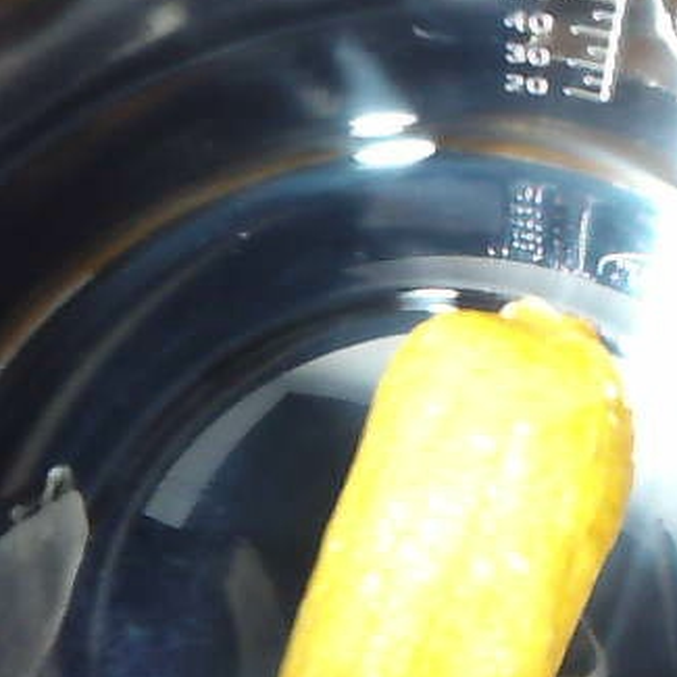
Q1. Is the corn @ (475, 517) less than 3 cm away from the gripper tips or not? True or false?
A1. True

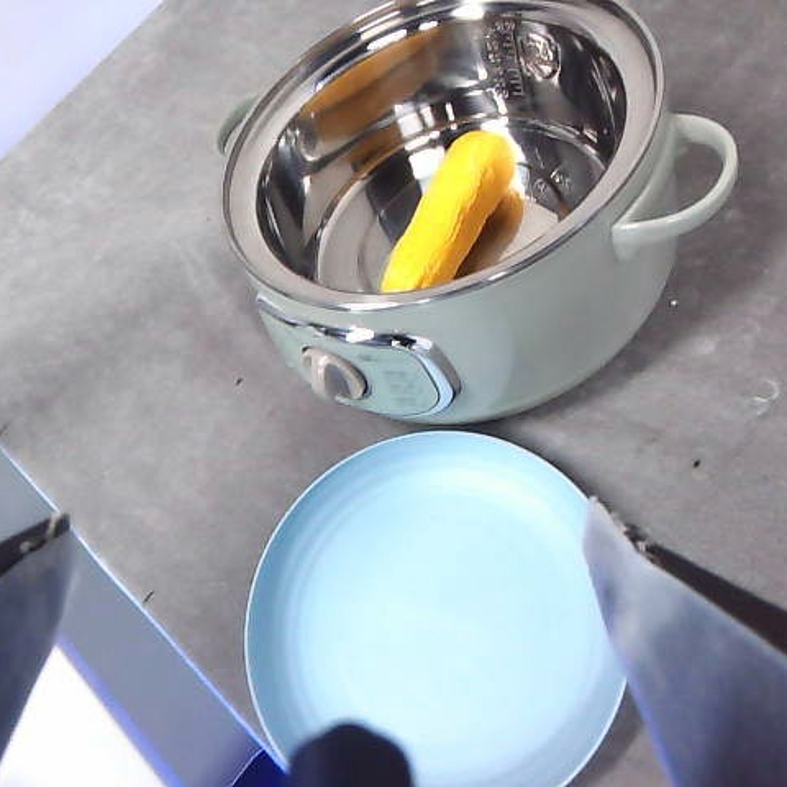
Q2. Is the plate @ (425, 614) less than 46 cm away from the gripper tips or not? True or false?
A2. True

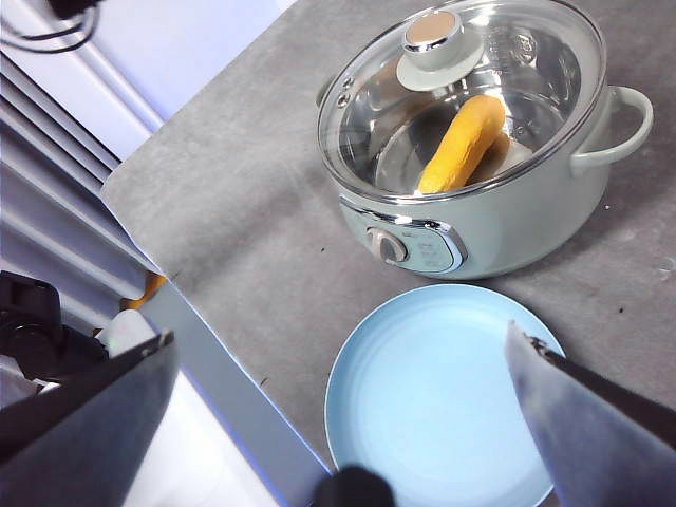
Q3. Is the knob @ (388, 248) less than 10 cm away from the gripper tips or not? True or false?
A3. False

